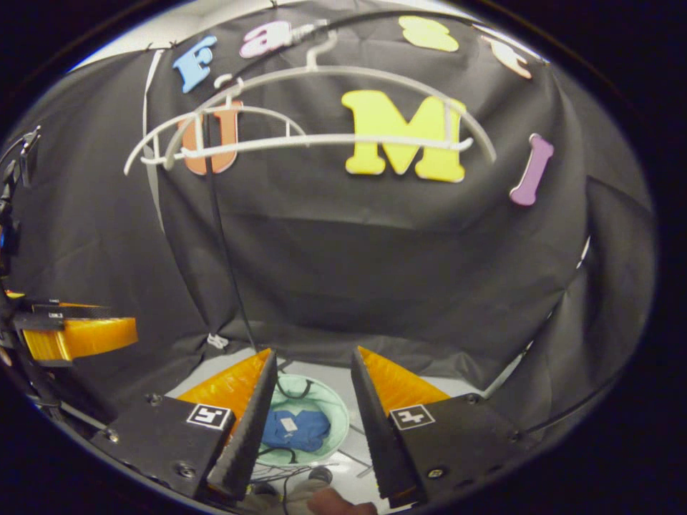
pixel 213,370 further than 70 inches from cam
nope

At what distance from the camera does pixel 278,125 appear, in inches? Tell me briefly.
The depth of pixel 278,125 is 22.0 inches.

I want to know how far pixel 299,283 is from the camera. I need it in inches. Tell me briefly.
From where the picture was taken, pixel 299,283 is about 34.4 inches away.

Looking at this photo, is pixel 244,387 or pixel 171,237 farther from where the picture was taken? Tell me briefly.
Comparing pixel 171,237 and pixel 244,387, the more distant object is pixel 171,237.

